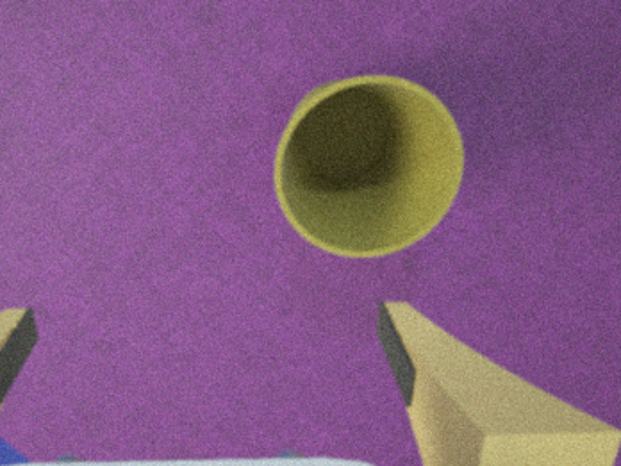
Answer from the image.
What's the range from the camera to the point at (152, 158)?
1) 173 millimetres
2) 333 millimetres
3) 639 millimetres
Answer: 2)
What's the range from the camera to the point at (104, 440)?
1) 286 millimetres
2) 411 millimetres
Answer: 2)
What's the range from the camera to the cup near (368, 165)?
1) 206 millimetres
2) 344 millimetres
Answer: 2)
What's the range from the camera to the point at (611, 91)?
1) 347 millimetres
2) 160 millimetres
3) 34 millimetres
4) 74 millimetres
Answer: 1)
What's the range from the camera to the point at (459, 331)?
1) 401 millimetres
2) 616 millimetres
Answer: 1)
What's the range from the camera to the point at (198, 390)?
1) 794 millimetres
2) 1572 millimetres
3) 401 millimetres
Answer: 3)
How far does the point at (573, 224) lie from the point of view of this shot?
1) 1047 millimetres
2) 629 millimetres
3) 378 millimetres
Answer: 3)
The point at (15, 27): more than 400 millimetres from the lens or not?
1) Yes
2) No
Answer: 2)
